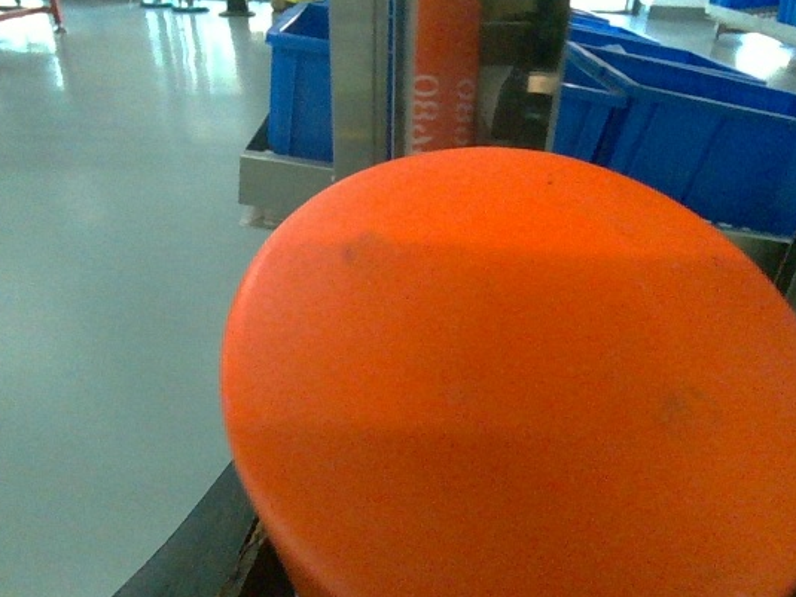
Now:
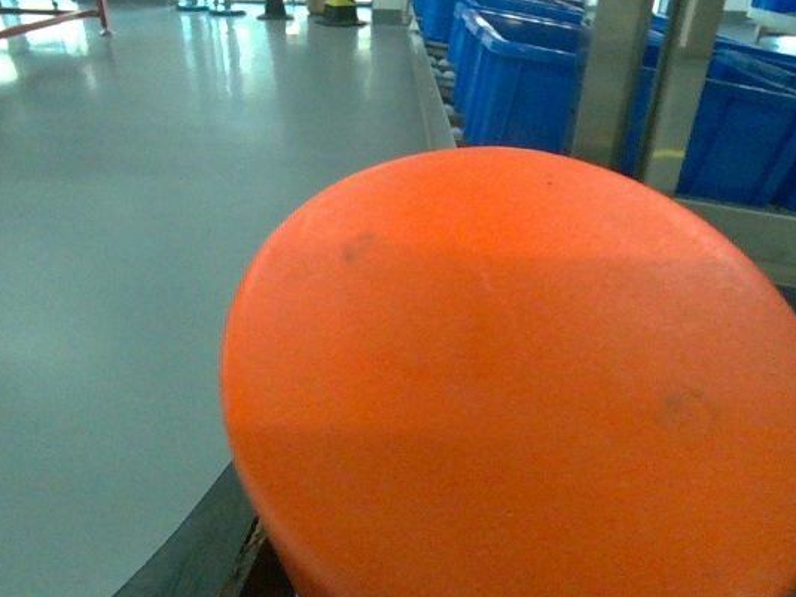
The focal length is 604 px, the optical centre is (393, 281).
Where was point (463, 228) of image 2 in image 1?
moved
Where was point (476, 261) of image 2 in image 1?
moved
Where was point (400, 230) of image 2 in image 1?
moved
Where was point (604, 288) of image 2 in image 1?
moved
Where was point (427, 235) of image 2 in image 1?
moved
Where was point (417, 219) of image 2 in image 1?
moved
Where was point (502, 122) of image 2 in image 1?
[291, 114]
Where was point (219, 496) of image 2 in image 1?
on the gripper
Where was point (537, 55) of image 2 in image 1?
[311, 46]
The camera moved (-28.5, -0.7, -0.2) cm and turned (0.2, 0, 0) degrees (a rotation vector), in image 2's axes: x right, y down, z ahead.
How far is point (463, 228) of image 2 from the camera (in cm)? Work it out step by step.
Same point in image 1: it moved, so can't triangulate
Estimated depth: about 8.2 cm
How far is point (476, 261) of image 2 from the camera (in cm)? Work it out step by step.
Same point in image 1: it moved, so can't triangulate
Estimated depth: about 7.9 cm
